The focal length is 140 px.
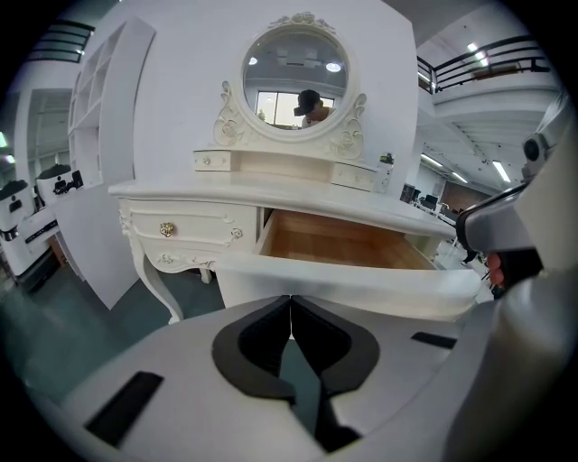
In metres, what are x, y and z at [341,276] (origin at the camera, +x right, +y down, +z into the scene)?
(0.045, 0.040, 0.111)

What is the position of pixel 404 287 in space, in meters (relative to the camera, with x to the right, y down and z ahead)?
(0.111, 0.055, 0.104)

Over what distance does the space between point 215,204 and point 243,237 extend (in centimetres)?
8.5

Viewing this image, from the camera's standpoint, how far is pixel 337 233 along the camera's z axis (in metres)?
0.366

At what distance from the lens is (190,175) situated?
0.348 metres

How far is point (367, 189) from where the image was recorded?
0.463 metres

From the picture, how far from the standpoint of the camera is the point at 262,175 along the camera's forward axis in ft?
1.440

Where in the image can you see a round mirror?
(295,78)

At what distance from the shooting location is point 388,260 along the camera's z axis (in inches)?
11.66

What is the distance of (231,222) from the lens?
0.251 meters

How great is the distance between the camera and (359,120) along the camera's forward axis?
0.446 m

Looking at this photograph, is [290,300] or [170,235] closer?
[290,300]

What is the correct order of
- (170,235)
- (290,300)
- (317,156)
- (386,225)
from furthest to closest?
1. (317,156)
2. (170,235)
3. (386,225)
4. (290,300)

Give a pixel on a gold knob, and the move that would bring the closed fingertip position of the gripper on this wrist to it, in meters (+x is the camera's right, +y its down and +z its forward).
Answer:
[166, 229], offset (-0.278, -0.056, 0.129)

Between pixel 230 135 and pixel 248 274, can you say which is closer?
pixel 248 274

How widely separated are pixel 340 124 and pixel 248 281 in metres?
0.635

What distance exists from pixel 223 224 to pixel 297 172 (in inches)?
16.20

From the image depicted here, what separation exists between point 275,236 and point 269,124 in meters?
0.482

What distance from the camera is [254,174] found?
438 millimetres
